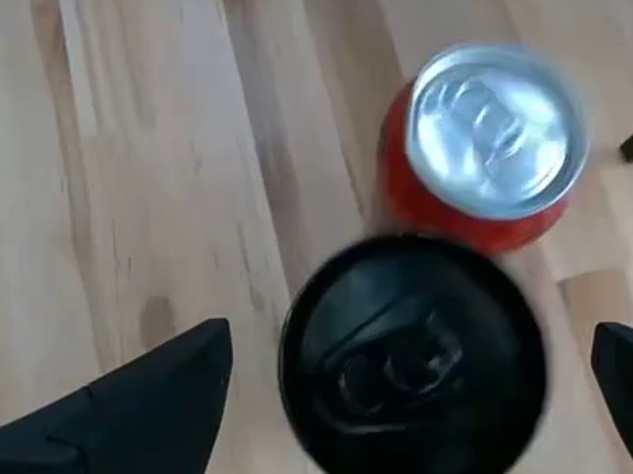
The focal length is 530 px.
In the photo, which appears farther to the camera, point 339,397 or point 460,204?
point 460,204

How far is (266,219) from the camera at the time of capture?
274 mm

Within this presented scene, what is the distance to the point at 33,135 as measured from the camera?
293 mm

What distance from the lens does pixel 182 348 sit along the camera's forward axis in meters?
0.091

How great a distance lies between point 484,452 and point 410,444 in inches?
0.58

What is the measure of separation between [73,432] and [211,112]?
245mm

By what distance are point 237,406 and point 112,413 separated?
192mm

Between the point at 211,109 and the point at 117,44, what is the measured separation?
66 mm

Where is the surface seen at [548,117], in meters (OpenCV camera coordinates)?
(0.068, -0.035, 0.148)

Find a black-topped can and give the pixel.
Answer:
(412, 363)

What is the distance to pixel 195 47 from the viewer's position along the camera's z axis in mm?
301

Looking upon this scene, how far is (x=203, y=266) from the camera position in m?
0.269

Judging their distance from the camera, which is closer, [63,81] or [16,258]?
[16,258]

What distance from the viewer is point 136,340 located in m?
0.262

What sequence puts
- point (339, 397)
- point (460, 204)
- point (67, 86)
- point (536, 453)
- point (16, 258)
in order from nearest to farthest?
point (339, 397) → point (460, 204) → point (536, 453) → point (16, 258) → point (67, 86)

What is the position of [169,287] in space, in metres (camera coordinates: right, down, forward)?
(-0.072, 0.025, 0.268)

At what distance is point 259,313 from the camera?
0.859 feet

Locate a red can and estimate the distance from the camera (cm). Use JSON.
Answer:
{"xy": [486, 144], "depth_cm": 14.6}

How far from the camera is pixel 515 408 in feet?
0.321
